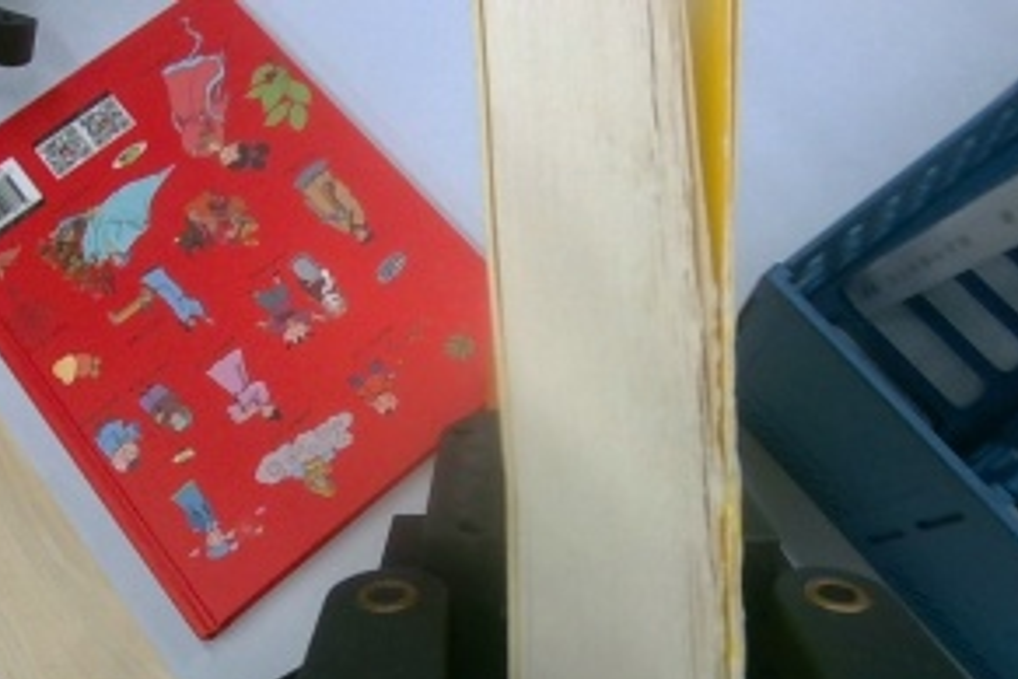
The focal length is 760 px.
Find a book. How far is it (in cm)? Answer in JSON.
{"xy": [215, 278], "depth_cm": 31.1}
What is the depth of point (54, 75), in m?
0.36
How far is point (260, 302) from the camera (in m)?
0.31
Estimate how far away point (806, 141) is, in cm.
32.6
